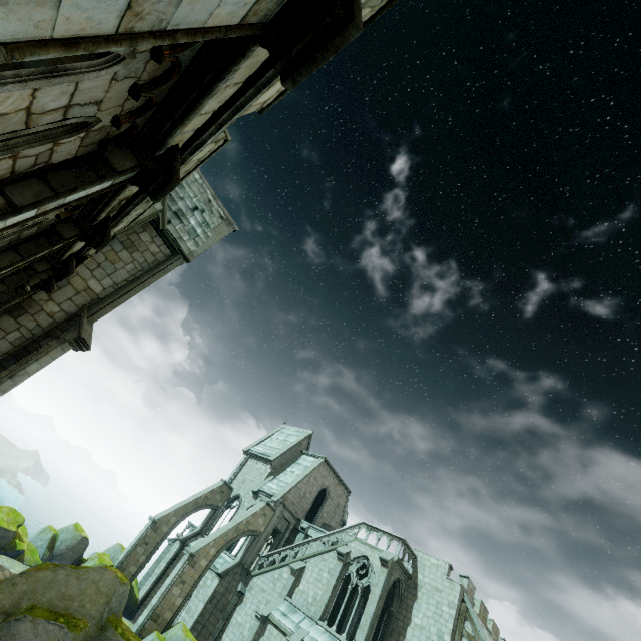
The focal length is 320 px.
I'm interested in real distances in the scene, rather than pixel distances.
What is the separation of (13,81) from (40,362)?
40.9 ft

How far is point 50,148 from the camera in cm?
310

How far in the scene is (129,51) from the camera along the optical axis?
7.60ft

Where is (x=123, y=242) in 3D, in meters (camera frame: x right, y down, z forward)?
(-8.41, -3.32, 13.70)

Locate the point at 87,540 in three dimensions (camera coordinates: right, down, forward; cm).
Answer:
(-1793, 1692, 2467)

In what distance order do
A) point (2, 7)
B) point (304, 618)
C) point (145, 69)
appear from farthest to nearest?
1. point (304, 618)
2. point (145, 69)
3. point (2, 7)

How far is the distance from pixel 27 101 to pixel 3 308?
12034mm

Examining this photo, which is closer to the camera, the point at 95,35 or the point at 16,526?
the point at 95,35

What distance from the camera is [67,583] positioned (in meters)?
15.3

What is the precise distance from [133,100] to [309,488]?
34.7 metres

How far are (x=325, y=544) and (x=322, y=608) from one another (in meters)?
6.24

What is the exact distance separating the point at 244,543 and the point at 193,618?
221 inches

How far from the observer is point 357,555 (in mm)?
22812

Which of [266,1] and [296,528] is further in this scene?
[296,528]

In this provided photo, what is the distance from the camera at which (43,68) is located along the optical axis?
2.09 metres

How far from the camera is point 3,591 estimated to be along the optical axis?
14195 mm

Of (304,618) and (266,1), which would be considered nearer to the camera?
(266,1)

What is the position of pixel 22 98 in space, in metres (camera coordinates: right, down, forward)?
(-2.03, -1.51, 2.19)

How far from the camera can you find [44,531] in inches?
922

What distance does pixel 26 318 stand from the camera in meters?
11.2

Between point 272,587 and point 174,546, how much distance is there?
1309cm

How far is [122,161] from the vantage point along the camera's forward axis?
12.8 feet

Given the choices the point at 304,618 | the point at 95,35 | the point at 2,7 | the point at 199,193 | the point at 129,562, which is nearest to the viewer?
the point at 2,7
